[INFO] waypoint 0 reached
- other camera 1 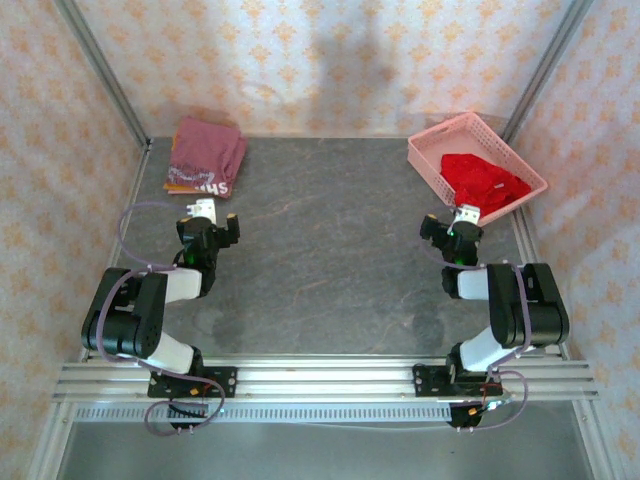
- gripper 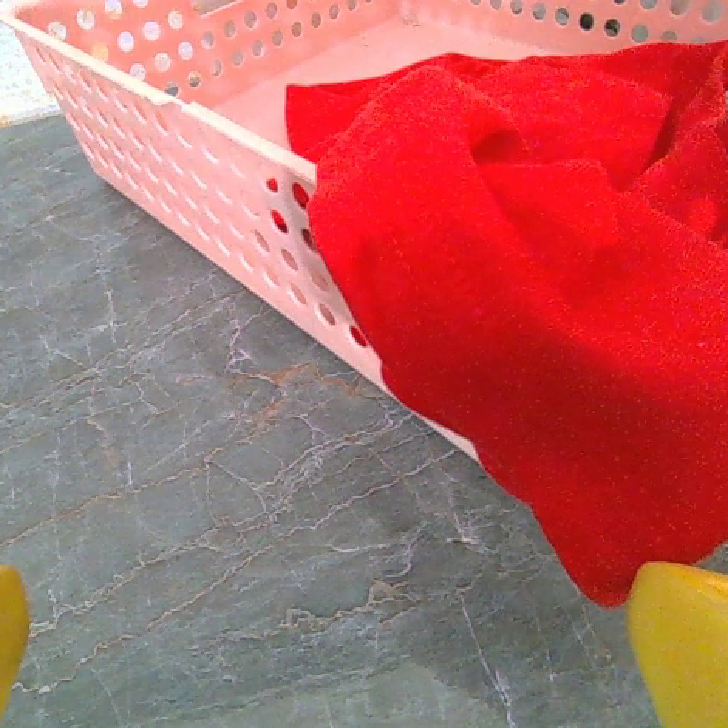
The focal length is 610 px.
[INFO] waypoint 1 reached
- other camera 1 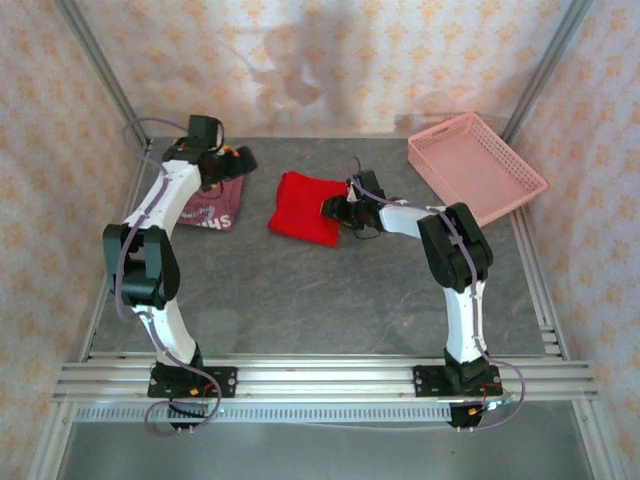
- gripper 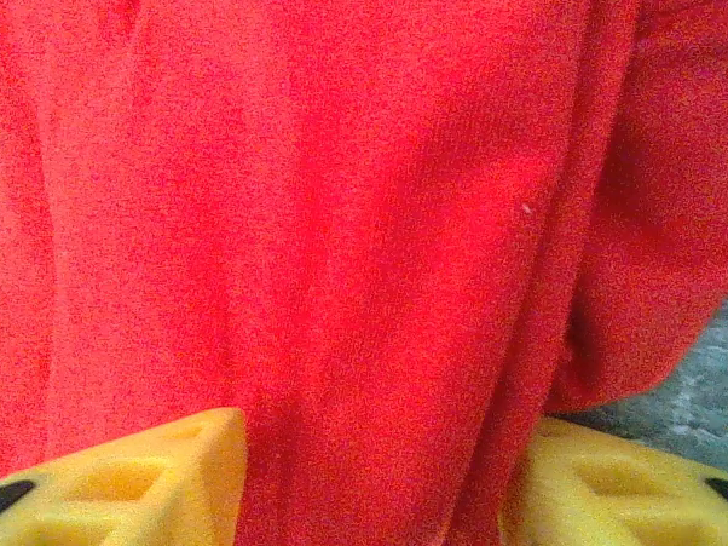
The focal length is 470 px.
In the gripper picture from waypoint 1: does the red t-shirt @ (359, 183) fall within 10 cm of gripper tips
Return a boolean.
true
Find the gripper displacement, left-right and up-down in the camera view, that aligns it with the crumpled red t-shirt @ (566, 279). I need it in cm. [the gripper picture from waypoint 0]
right: 3.6 cm, up: 4.4 cm
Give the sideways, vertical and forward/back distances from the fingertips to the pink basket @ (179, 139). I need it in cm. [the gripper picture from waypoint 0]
left: 4.8 cm, up: 5.3 cm, forward: 14.0 cm
